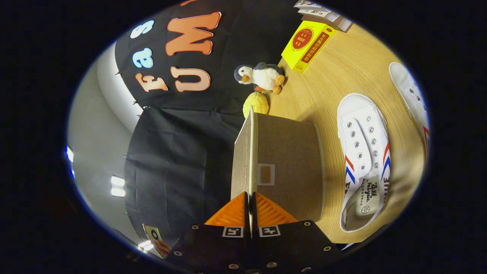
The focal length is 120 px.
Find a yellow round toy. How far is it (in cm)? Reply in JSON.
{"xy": [257, 103], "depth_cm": 54.8}
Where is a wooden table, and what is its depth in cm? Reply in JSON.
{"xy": [335, 80], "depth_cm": 20.3}
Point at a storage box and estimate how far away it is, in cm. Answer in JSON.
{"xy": [291, 167], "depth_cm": 20.3}
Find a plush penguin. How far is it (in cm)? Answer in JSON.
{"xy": [260, 76], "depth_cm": 44.0}
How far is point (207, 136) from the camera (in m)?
1.139
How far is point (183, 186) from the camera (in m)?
0.968
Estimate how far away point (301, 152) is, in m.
0.223
